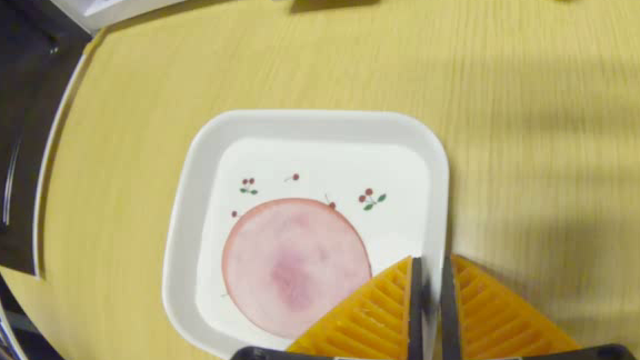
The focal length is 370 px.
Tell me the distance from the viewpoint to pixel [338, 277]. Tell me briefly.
About 15.9 cm from the camera.
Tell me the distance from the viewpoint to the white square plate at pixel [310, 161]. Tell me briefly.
About 18.8 cm from the camera.
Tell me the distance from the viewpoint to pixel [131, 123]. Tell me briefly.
About 28.4 cm from the camera.
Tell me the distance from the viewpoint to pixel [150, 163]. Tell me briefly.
About 25.4 cm from the camera.
